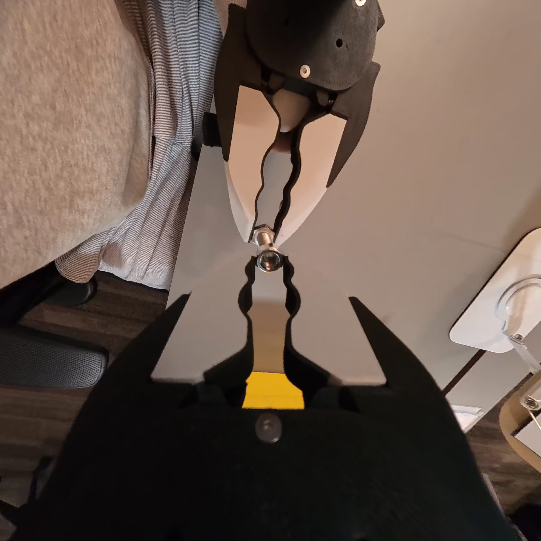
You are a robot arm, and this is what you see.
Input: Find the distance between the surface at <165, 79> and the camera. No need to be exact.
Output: The camera sees the surface at <165, 79> at a depth of 27cm.
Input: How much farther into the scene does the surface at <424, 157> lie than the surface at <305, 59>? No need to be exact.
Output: From the viewpoint, the surface at <424, 157> is farther than the surface at <305, 59> by approximately 16cm.
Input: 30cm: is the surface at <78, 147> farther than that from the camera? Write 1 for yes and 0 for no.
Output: 0
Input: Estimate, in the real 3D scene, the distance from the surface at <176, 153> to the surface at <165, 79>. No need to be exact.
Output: The surface at <165, 79> lies at a distance from the surface at <176, 153> of about 9cm.
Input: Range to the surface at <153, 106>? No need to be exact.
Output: The distance between the lens and the surface at <153, 106> is 28cm.
